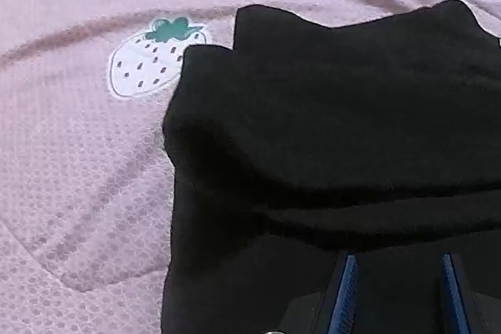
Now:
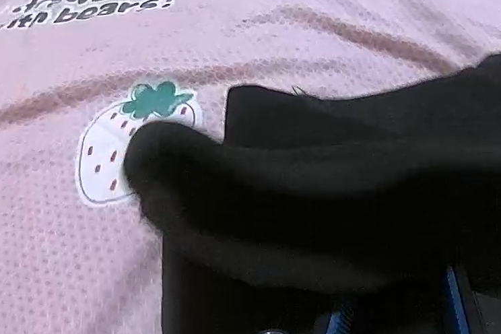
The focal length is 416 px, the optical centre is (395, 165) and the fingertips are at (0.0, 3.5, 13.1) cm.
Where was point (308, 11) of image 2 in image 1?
out of view
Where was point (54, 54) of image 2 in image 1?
[77, 4]
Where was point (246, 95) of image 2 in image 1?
[253, 12]
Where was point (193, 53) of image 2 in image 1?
out of view
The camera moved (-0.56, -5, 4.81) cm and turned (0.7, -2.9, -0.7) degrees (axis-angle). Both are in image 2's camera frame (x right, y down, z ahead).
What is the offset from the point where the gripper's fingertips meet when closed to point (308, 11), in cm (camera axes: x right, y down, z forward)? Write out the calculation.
Same point in image 1: out of view, so can't triangulate
Depth by eye ≈ 25.0 cm
Right of the camera ≈ -5.6 cm
Down from the camera ≈ -9.9 cm
Offset = (right, down, depth) − fingertips = (-5.6, -9.9, 25.0) − (0.0, 3.5, 13.1) = (-5.6, -13.4, 11.9) cm
Between the fingers? no
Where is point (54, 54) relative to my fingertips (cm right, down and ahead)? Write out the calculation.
Same point in image 1: (77, 4)
Lens distortion: large, but it mostly cancels out here
With the camera's turn undone = (77, 4) rotated by (-0.7, 2.9, 0.7) degrees = (112, 12)
Shift in x = 112 − 54 = 58 px
Pixels from centre = 112 − 395 = -283 px
Depth = (focal length × move right − pixels from centre × move ahead) / shift = (416 × (-0.56) − (-283) × 4.81) / 58 = (-232.96 − (-1361.23)) / 58 = 1128.27 / 58 = 19.5 cm
Right of the camera ≈ -22.3 cm
Down from the camera ≈ -7.3 cm
Offset = (right, down, depth) − fingertips = (-22.3, -7.3, 19.5) − (0.0, 3.5, 13.1) = (-22.3, -10.8, 6.4) cm
Between the fingers? no
